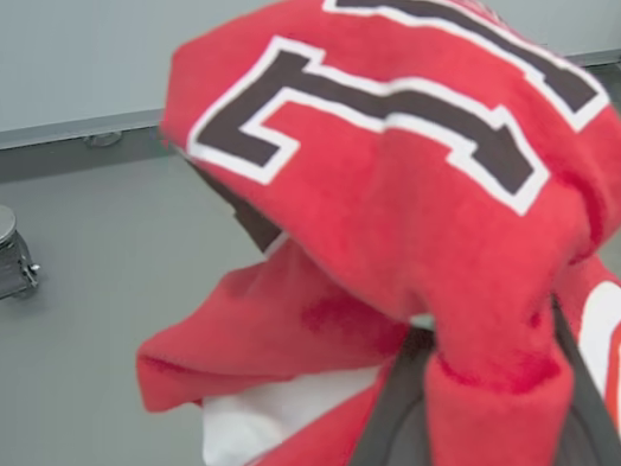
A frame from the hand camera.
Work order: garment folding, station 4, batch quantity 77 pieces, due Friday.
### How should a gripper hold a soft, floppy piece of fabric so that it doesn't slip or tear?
Pinch a fold firmly, lift slowly

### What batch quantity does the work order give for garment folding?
77 pieces

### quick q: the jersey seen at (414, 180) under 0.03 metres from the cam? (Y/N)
N.

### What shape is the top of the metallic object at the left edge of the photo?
Round

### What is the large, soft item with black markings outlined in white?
A piece of fabric clothing

